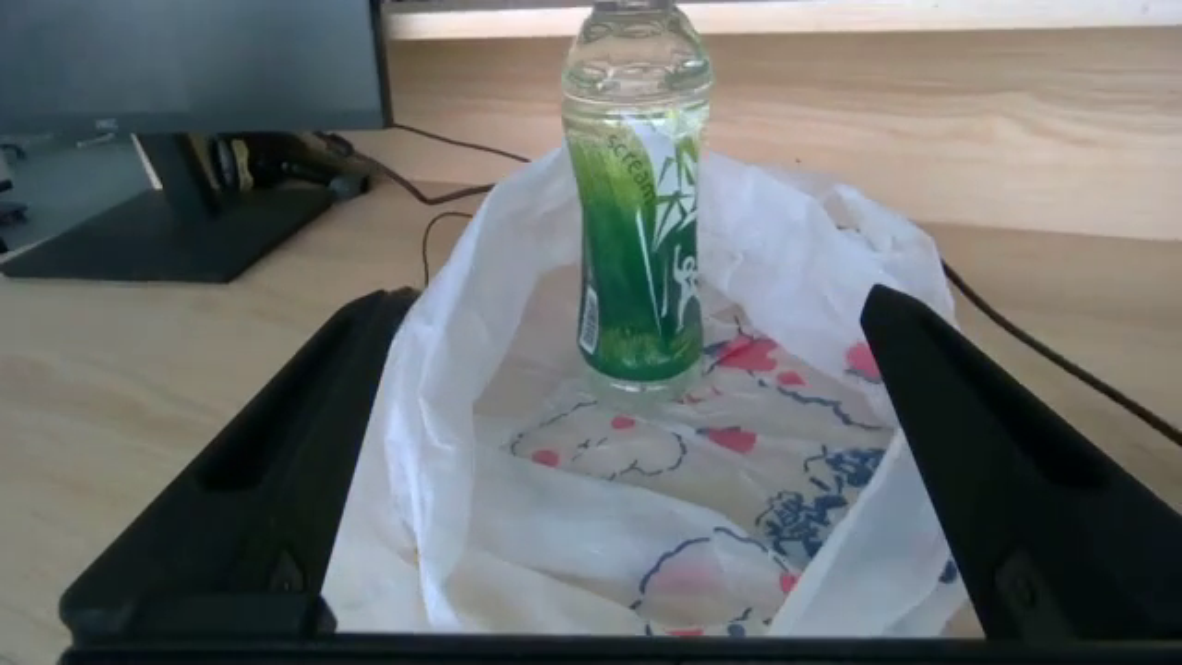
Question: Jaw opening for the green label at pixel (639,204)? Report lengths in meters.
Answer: Approximately 0.052 m.

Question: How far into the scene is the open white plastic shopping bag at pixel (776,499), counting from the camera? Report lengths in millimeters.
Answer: It's about 268 mm away.

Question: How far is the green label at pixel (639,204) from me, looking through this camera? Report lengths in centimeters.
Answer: 26.3 cm.

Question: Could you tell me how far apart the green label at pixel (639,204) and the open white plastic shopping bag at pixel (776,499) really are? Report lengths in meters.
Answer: Straight line: 0.142 m.

